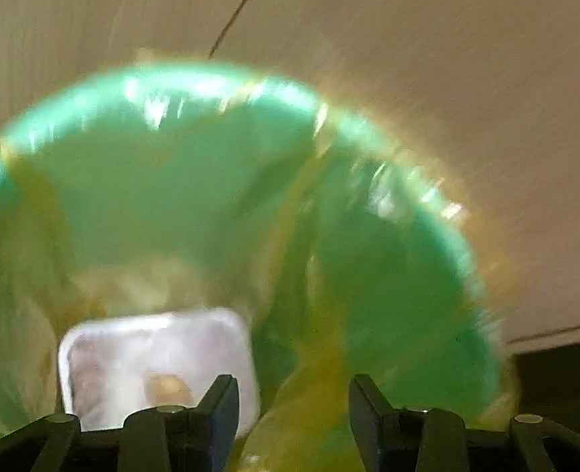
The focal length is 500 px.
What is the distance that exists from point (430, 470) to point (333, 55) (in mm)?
241

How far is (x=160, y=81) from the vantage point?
0.250m

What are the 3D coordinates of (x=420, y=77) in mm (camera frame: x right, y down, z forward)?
(71, -88, 257)

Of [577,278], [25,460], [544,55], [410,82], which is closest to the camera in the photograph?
[25,460]

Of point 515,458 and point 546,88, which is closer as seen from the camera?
point 515,458

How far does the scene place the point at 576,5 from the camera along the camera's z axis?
0.179 metres

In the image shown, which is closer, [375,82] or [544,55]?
[544,55]

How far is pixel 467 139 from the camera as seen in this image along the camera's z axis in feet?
0.917

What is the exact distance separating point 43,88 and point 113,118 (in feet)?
0.133

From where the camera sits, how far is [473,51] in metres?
0.228

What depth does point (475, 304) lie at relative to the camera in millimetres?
294

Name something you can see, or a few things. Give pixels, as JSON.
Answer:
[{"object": "white rectangular tray", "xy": [130, 360]}, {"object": "round green bin", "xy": [384, 253]}]

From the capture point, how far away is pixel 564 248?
0.313m

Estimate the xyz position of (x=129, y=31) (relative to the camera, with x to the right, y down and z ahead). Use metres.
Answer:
(-0.083, -0.107, 0.234)

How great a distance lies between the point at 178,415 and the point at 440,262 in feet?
0.780

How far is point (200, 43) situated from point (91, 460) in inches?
10.11

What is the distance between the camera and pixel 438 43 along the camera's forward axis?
234 mm

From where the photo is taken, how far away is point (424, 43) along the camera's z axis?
237mm
